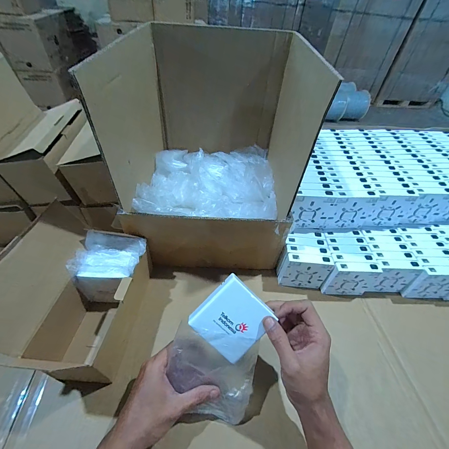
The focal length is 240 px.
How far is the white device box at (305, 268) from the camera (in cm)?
47.1
